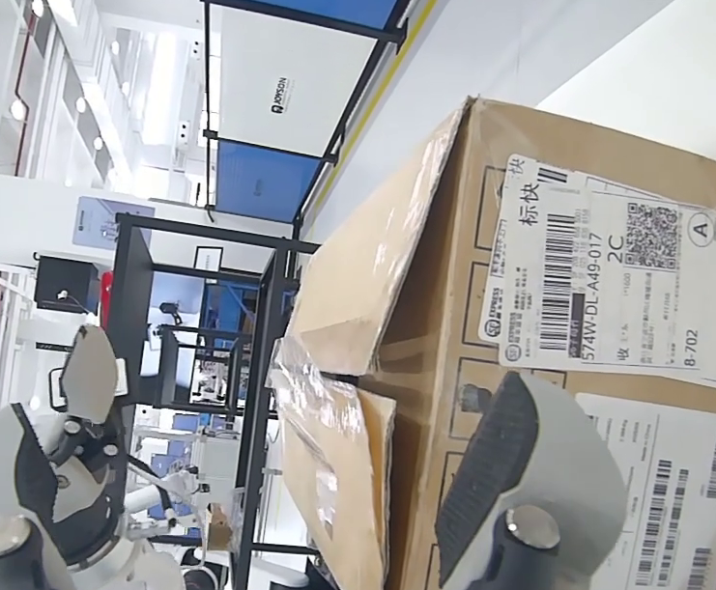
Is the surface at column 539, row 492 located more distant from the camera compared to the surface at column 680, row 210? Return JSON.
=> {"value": false}
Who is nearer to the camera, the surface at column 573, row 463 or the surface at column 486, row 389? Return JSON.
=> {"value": "surface at column 573, row 463"}
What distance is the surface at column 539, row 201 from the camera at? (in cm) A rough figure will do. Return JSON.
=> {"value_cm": 20}
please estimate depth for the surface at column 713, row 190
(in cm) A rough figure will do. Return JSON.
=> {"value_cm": 23}
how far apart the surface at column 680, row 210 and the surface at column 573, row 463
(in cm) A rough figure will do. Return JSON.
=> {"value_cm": 19}
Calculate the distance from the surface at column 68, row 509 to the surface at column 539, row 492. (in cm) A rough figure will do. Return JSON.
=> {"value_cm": 29}
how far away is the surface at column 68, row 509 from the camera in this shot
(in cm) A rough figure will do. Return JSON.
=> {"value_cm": 25}
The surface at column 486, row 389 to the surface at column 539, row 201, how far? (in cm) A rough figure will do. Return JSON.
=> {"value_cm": 8}
